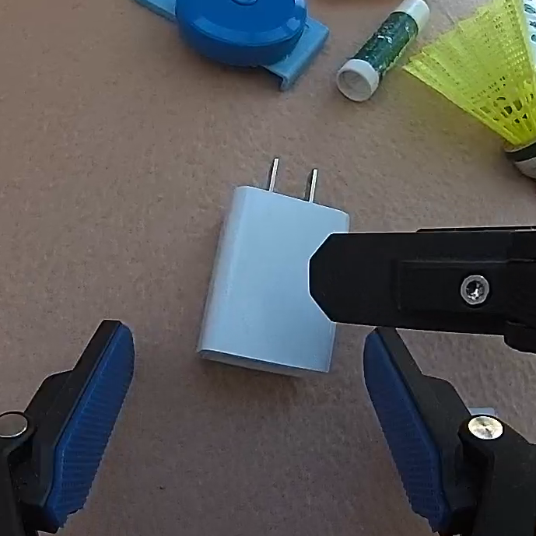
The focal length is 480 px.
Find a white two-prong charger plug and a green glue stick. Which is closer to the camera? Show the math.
White two-prong charger plug: pixel (262, 318), depth ≈ 11.9 cm
Green glue stick: pixel (357, 79), depth ≈ 17.5 cm
Compare the depths: 11.9 < 17.5
Closer to the camera: white two-prong charger plug
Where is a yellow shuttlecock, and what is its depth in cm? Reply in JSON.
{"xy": [478, 65], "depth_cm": 16.0}
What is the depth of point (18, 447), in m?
0.067
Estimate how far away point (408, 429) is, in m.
0.081
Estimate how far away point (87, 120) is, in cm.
15.5
